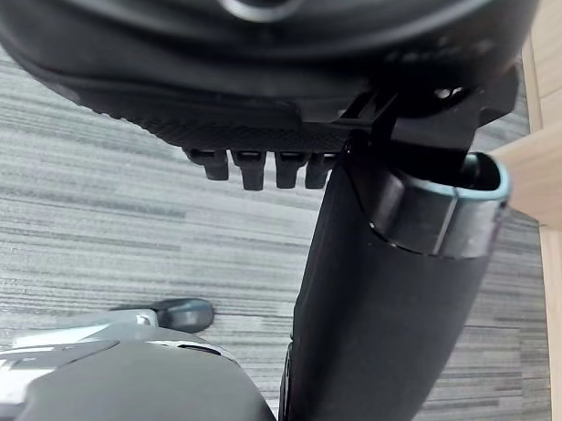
The z-distance from the camera to pixel x=525, y=374 is 0.730 m.
Pixel x=220, y=373 is at a depth of 0.122 m.
Comparing pixel x=38, y=229 with pixel x=171, y=406, the object at greater depth is pixel x=38, y=229.
From where the picture was taken, pixel x=234, y=247 is about 0.597 m away.
Pixel x=136, y=353 sits 0.136 m from the camera.
